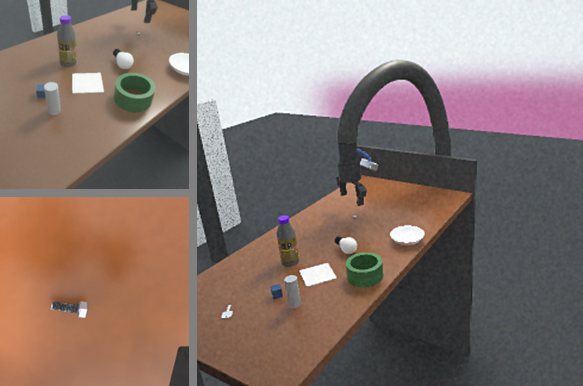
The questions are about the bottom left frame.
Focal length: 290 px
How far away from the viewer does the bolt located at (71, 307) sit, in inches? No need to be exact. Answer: Estimated at 7 in.
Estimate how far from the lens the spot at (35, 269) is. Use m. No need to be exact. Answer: That's 0.17 m.
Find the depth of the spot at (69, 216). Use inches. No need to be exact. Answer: Roughly 6 in.
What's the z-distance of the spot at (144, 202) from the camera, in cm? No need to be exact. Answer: Around 17 cm.
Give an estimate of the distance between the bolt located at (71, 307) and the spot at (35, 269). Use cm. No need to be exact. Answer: The distance is about 3 cm.
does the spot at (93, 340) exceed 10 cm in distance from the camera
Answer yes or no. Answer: yes
